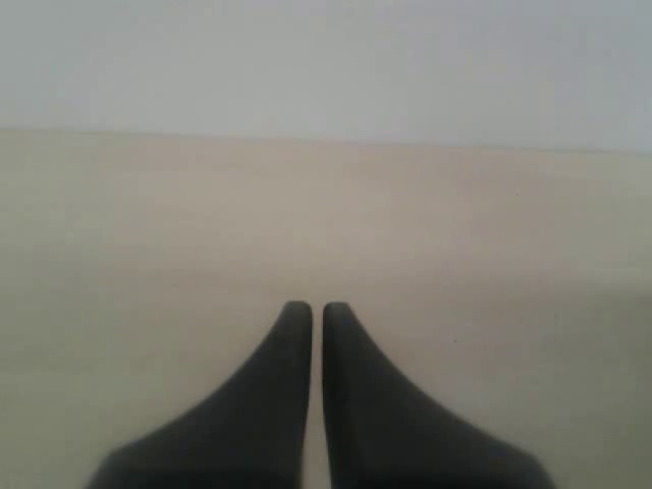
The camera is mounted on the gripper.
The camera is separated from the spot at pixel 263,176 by 60cm.
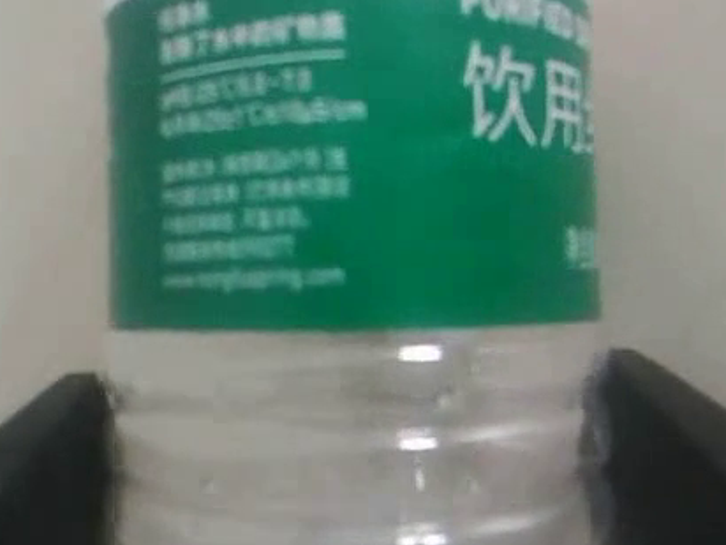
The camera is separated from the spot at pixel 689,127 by 14cm.
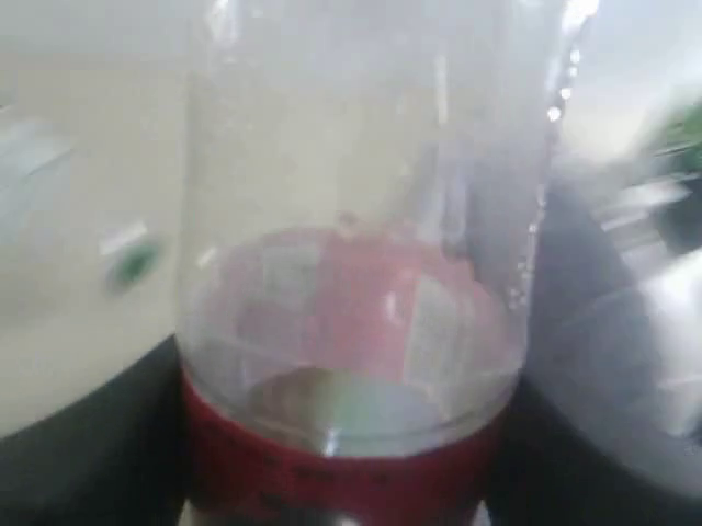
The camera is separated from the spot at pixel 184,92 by 57cm.
